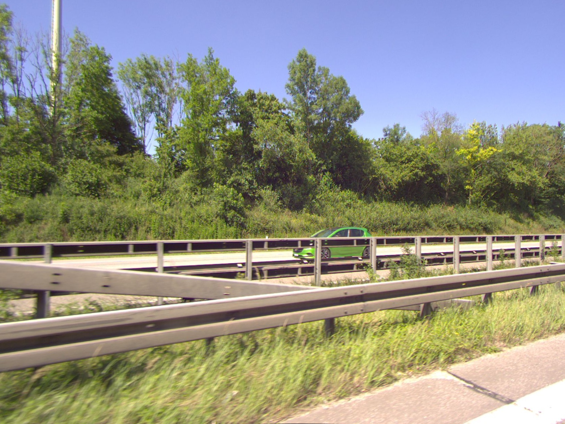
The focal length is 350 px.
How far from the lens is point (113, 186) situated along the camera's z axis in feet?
89.0

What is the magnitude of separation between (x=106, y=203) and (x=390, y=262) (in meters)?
23.6

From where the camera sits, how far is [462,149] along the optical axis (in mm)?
46721

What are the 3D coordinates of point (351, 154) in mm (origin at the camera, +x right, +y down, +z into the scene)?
(8343, -6600, 41625)

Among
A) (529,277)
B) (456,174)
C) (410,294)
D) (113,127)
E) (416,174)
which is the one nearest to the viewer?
(410,294)

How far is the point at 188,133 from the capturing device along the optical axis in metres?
28.5

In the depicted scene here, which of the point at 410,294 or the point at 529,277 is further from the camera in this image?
the point at 529,277

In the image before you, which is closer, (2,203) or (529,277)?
(529,277)

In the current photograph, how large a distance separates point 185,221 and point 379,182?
26.3 meters

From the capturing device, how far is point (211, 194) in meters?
30.2

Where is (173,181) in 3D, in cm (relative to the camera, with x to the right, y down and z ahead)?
(-907, -249, 2967)

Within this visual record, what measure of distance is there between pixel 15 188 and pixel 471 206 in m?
46.4

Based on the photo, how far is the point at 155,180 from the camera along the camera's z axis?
94.0ft

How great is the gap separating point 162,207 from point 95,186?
479 cm

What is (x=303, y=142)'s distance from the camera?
102ft

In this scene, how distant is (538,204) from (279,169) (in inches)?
1805

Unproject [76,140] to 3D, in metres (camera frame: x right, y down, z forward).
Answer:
(-16.16, -5.40, 28.23)

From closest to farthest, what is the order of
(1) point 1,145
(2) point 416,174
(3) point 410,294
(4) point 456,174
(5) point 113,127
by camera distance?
(3) point 410,294 < (1) point 1,145 < (5) point 113,127 < (2) point 416,174 < (4) point 456,174

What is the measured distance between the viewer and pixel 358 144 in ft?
131

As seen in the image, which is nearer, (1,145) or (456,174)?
(1,145)

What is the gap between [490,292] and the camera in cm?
505

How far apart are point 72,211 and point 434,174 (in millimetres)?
38426

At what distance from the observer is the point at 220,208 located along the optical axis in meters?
27.3
